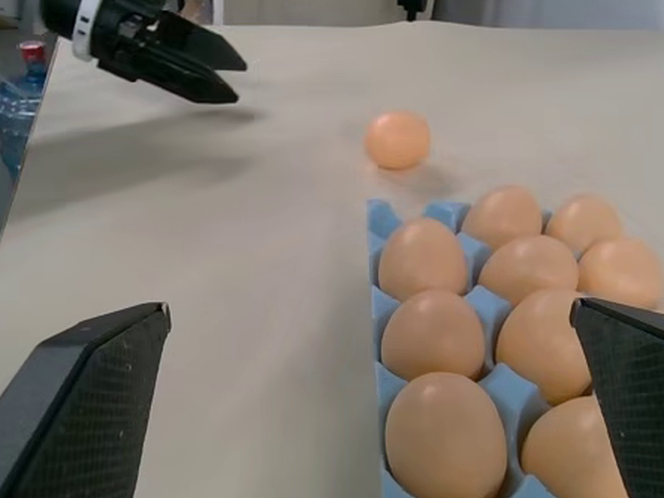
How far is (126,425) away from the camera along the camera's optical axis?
0.08m

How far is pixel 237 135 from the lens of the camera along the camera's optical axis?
470mm

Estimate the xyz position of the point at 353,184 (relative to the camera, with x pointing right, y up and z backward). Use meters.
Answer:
(0.015, 0.046, -0.422)

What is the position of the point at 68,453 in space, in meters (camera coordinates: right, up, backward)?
(-0.030, -0.023, -0.065)

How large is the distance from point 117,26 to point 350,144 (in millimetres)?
187

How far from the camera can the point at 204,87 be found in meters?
0.45

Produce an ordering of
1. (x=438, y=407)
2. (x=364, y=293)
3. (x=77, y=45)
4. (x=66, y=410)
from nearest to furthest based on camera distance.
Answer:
(x=66, y=410), (x=438, y=407), (x=364, y=293), (x=77, y=45)

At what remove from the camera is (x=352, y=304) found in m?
0.31

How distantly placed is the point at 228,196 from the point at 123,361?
318mm

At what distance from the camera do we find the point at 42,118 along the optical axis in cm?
47.1

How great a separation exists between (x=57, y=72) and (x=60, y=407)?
1.868 ft

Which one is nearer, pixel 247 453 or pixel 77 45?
pixel 247 453

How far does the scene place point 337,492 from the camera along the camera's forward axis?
22.0cm

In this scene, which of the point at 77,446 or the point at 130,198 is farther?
the point at 130,198

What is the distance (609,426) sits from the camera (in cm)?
9.0

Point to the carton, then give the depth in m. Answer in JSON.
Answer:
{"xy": [382, 220], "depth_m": 0.331}

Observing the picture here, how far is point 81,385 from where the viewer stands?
70 mm

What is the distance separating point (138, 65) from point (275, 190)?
138 millimetres
